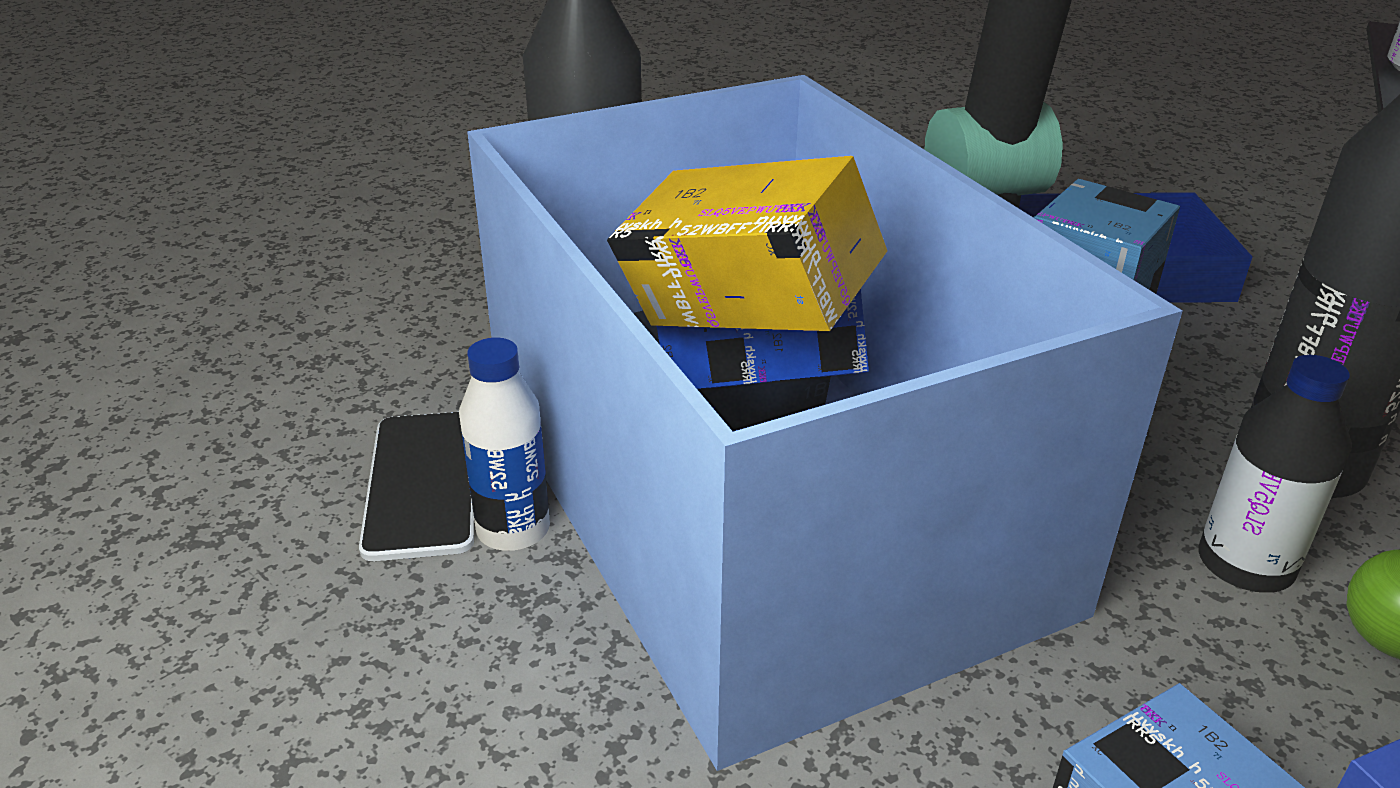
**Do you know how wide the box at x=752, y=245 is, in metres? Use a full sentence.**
In reality, the box at x=752, y=245 is 0.098 m wide.

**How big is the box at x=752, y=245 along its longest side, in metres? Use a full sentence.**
At its longest, the box at x=752, y=245 measures roughly 0.156 m.

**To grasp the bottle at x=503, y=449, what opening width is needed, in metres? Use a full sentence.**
A gripper closing on the bottle at x=503, y=449 needs an opening of about 0.047 m.

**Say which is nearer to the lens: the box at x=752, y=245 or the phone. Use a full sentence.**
Of the two, the box at x=752, y=245 and the phone, the one nearest the camera is the box.

